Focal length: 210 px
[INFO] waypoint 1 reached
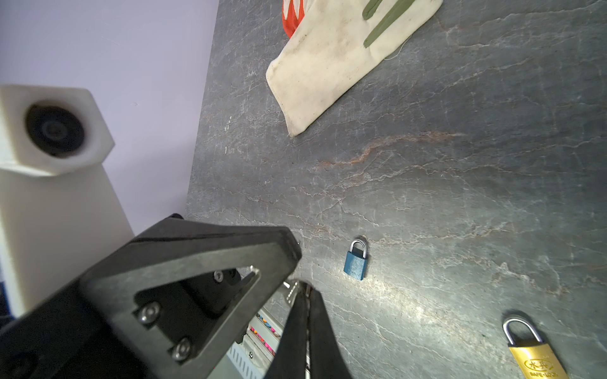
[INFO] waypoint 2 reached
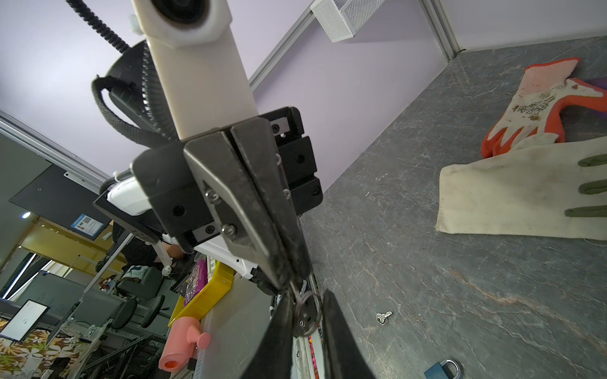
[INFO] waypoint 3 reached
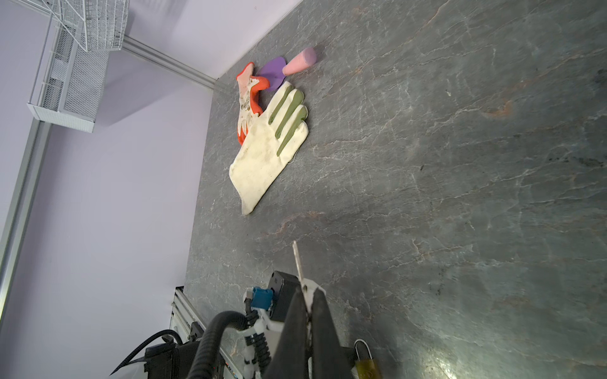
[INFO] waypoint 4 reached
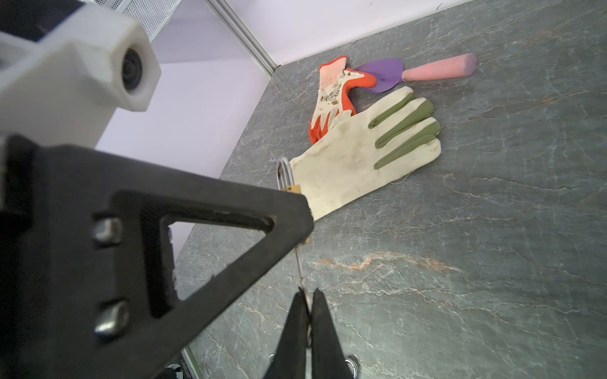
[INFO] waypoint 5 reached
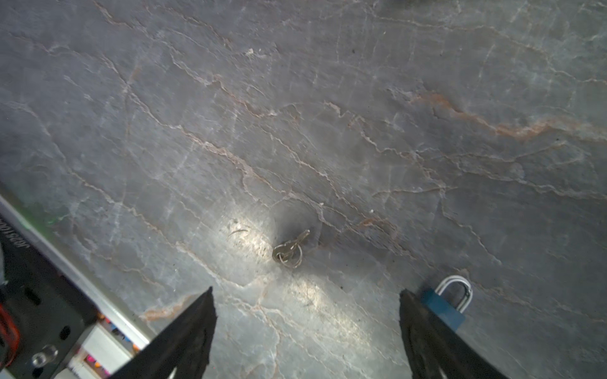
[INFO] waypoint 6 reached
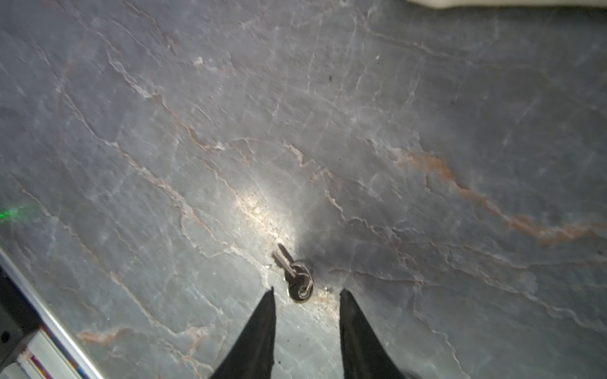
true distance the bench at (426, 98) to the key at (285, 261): 10.5 cm
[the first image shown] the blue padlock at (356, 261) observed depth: 25.5 cm
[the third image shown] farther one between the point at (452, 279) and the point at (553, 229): the point at (452, 279)
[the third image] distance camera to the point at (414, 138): 23.8 cm
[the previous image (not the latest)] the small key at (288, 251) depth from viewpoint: 14.4 cm
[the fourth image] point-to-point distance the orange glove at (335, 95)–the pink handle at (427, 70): 16.4 cm
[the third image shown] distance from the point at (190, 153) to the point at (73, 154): 29.3 cm
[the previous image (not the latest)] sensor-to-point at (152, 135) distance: 15.6 cm
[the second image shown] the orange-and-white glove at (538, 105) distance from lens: 36.4 cm
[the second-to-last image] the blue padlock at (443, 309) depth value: 13.2 cm
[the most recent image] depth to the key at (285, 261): 11.8 cm
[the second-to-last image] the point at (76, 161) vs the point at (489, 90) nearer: the point at (489, 90)
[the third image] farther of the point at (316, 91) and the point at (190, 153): the point at (190, 153)
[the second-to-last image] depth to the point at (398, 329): 14.3 cm
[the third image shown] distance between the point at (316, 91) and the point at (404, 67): 15.0 cm
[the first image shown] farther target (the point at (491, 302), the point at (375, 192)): the point at (375, 192)
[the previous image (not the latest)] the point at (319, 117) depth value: 14.7 cm
